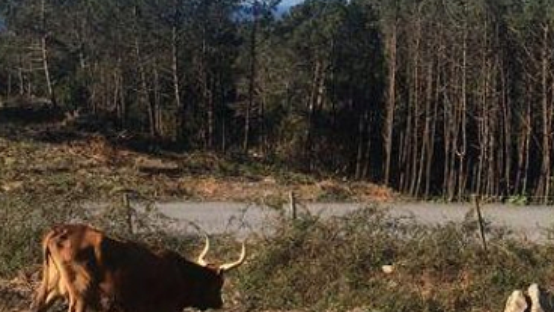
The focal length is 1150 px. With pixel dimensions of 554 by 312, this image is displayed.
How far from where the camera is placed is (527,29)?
47947mm

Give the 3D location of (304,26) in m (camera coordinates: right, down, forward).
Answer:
(1.28, -5.86, 52.42)

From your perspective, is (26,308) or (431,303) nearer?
(26,308)

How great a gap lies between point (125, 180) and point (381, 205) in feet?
26.4

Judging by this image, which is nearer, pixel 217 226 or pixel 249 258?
pixel 249 258

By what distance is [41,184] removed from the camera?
29569mm

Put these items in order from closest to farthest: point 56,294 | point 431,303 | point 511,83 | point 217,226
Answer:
point 56,294, point 431,303, point 217,226, point 511,83

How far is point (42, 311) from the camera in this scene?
1124cm

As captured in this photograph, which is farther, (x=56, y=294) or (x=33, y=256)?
(x=33, y=256)

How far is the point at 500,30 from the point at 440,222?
88.9 ft

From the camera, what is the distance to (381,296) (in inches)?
673

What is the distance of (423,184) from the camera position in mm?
52554

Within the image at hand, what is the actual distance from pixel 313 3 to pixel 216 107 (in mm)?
6939

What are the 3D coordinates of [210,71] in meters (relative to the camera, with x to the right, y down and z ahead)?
(-3.06, -3.88, 53.83)

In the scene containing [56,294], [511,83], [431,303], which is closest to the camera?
[56,294]

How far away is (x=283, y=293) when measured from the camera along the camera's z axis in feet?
57.1

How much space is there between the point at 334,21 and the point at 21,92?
15.3 meters

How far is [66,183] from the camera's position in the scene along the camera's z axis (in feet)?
100

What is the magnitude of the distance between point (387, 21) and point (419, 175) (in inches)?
283

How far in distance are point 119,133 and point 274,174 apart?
19.1 ft

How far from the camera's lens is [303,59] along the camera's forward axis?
2084 inches

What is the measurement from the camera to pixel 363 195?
3417cm

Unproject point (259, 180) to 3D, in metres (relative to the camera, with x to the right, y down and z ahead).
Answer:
(-0.52, 0.75, 35.92)
